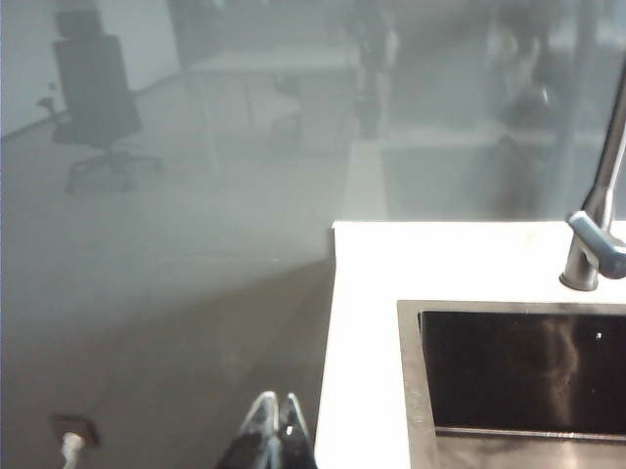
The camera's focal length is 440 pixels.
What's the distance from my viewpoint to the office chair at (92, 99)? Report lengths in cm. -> 63.8 cm.
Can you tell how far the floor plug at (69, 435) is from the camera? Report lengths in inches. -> 39.3 in, roughly.
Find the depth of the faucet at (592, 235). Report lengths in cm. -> Maybe 50.0 cm.
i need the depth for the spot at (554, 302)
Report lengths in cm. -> 56.2 cm or so.
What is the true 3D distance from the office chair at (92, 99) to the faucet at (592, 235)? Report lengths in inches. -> Straight line: 26.5 in.
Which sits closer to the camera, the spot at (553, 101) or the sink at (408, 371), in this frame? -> It looks like the sink at (408, 371) is nearer.
